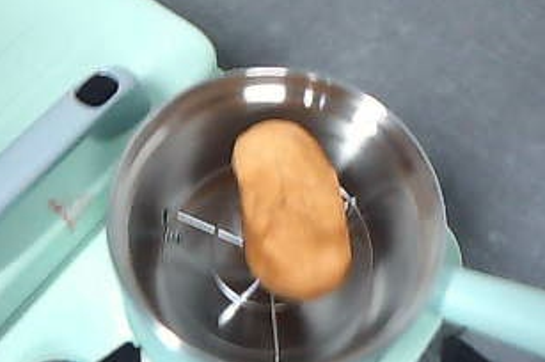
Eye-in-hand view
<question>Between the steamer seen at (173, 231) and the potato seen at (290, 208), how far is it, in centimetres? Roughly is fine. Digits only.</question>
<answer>7</answer>
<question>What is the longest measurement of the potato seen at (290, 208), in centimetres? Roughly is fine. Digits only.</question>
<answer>9</answer>
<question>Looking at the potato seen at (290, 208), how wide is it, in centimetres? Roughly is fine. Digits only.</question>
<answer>5</answer>
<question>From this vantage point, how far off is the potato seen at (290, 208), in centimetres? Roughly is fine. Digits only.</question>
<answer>37</answer>
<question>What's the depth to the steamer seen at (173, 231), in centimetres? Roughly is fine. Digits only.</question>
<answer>41</answer>
